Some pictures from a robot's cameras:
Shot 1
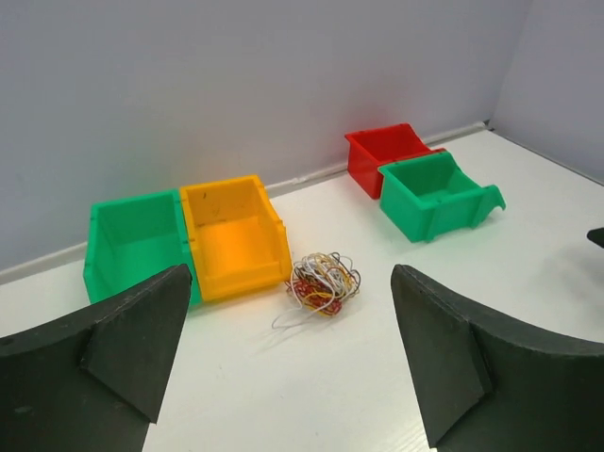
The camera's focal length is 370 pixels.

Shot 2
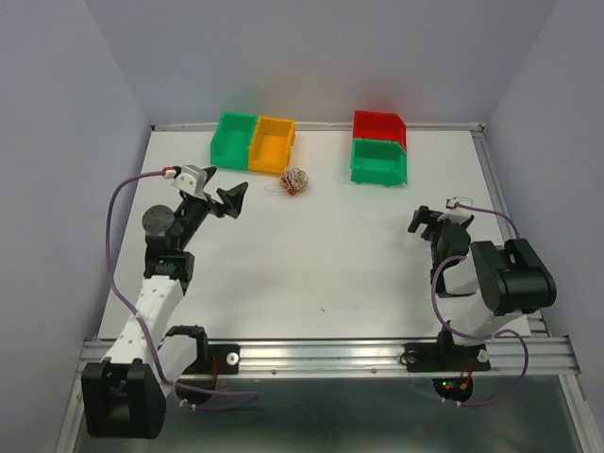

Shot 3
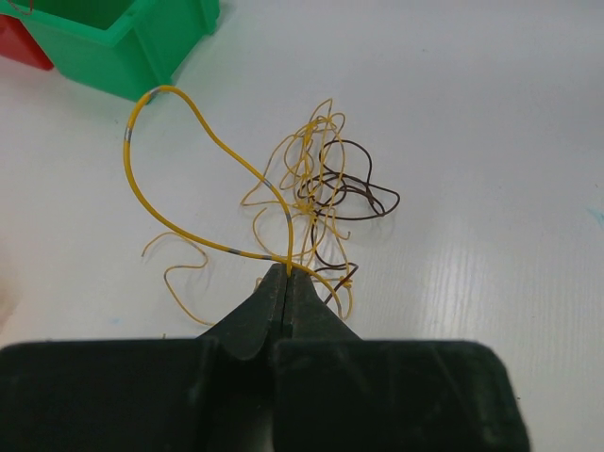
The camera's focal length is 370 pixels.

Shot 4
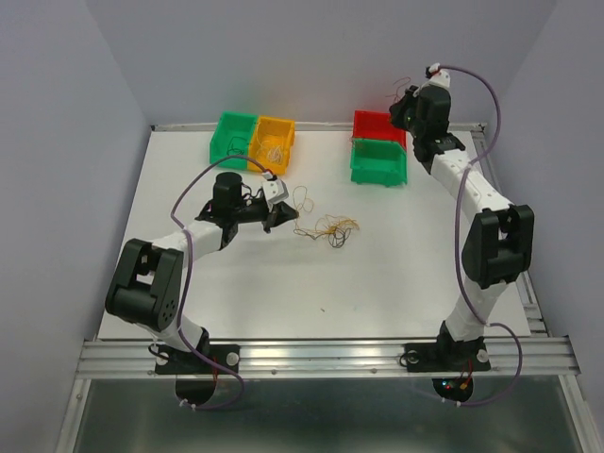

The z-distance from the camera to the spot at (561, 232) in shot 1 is 23 inches.
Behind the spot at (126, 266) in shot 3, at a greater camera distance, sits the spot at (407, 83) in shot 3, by 3 inches.
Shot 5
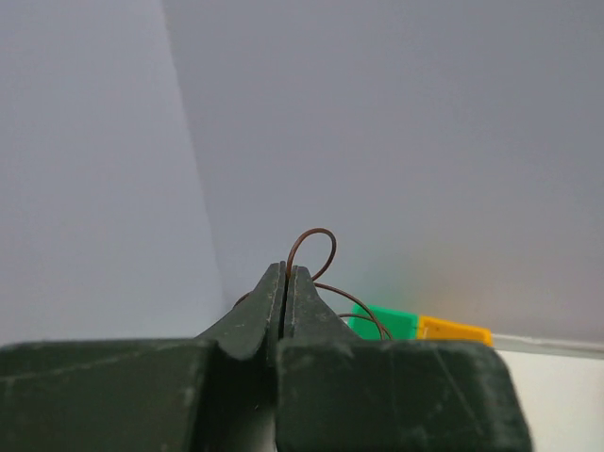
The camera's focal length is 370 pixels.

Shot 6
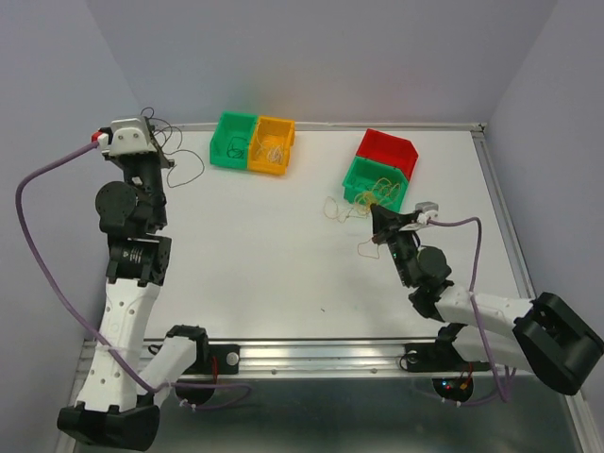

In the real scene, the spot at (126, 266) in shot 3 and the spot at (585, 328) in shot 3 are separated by 13 inches, point to point.
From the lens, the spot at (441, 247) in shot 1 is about 22 inches away.
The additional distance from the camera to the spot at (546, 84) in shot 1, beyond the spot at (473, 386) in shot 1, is 28 inches.
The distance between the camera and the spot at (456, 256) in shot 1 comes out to 22 inches.
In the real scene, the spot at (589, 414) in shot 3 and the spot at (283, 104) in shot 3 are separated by 13 inches, point to point.
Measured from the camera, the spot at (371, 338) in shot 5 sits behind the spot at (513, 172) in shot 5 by 5 inches.
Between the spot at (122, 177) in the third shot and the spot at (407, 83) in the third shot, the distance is 11 inches.
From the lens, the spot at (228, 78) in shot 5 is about 22 inches away.
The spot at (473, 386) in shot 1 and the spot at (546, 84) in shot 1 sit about 36 inches from each other.
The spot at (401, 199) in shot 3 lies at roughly 12 inches from the camera.
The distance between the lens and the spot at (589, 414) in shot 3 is 9 inches.
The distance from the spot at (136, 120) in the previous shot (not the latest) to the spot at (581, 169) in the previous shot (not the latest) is 25 inches.
